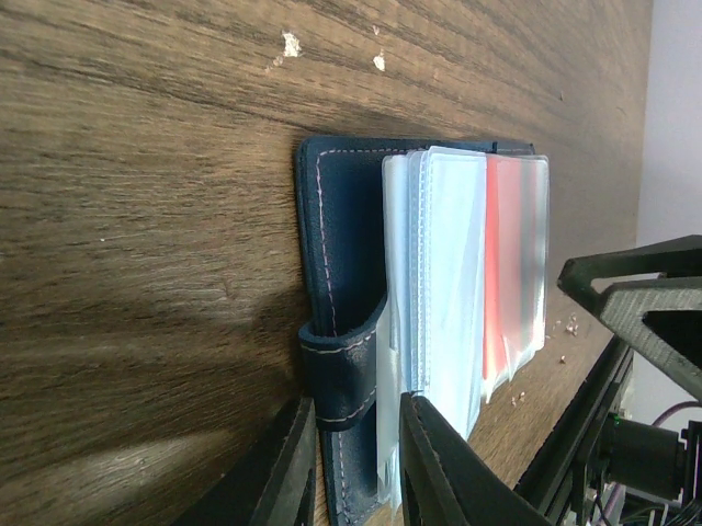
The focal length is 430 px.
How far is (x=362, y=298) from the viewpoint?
0.353 feet

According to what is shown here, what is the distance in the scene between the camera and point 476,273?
0.134 meters

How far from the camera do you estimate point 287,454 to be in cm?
6.8

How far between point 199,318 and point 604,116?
1.327 feet

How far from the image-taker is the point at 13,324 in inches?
2.27

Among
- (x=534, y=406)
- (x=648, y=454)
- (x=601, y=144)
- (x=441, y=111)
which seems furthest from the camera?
(x=648, y=454)

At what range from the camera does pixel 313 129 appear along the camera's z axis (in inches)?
3.88

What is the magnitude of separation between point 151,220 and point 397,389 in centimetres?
6.8

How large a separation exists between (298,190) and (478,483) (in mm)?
66

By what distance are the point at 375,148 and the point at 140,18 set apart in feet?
0.191

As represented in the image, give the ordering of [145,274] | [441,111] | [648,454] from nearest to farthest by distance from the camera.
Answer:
1. [145,274]
2. [441,111]
3. [648,454]

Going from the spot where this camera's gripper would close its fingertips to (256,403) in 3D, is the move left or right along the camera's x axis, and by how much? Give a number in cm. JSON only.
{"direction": "left", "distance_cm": 2.2}

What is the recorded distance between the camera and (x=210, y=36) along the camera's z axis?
0.077 meters

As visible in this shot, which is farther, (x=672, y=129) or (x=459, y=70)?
(x=672, y=129)

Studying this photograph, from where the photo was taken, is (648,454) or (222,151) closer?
(222,151)

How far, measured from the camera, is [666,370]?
0.167 m

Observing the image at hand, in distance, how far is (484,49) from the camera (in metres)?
0.168

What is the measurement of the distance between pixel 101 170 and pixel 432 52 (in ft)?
0.364

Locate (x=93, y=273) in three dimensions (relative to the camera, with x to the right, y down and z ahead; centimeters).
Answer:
(-4.0, 0.1, 6.5)

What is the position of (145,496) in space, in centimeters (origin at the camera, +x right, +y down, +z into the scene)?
(-3.6, 4.0, 7.4)

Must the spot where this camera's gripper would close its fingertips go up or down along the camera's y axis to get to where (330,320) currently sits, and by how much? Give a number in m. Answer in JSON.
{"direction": "up", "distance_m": 0.022}

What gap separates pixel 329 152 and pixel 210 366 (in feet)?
0.170

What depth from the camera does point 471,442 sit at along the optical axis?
7.36 inches

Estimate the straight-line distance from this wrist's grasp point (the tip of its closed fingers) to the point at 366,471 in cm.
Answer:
2.8

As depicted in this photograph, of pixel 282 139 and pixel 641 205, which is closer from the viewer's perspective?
pixel 282 139

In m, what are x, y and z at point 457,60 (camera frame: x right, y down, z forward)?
(0.036, -0.073, 0.151)

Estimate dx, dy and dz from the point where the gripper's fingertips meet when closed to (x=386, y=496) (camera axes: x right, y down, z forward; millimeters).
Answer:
(8, 27, 19)
